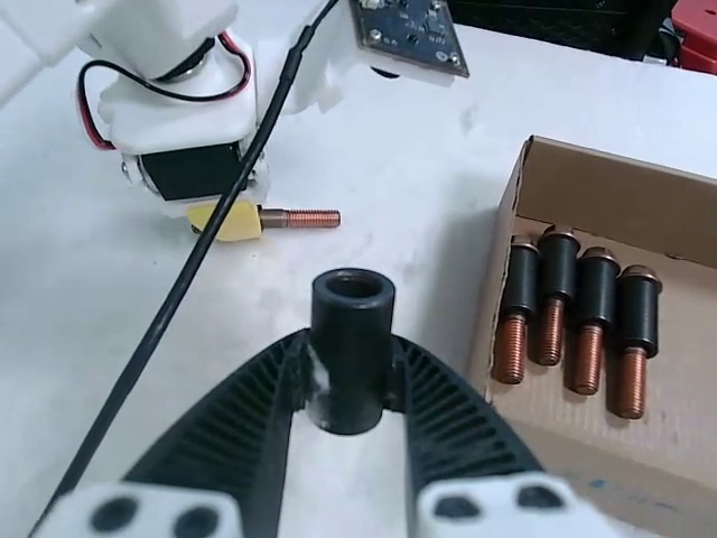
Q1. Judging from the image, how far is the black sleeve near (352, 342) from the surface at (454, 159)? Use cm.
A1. 21.2 cm

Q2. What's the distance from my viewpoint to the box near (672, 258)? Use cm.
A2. 26.6 cm

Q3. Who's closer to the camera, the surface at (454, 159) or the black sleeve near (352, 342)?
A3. the black sleeve near (352, 342)

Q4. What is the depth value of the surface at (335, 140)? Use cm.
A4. 30.9 cm

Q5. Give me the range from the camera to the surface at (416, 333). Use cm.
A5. 23.0 cm

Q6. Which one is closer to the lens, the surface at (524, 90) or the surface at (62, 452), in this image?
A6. the surface at (62, 452)

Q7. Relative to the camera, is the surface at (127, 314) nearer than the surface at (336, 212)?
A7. yes

